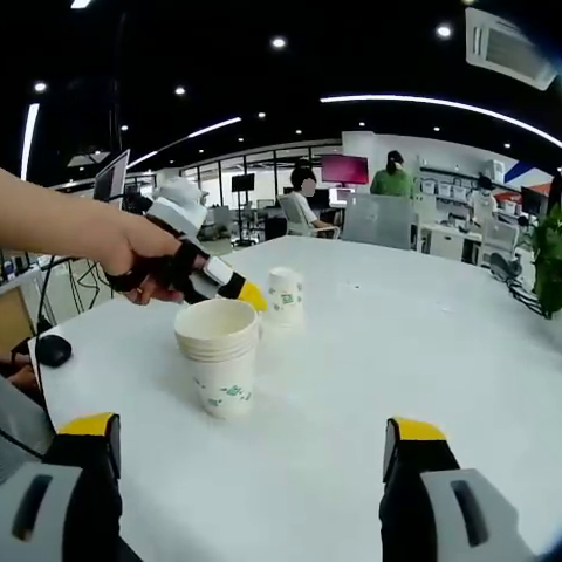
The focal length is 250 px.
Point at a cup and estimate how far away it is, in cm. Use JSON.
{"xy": [217, 348], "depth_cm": 18.6}
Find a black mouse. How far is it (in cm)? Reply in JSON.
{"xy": [53, 348], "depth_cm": 32.1}
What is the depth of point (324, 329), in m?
0.383
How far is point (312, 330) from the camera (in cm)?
38.3
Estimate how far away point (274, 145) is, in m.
4.818
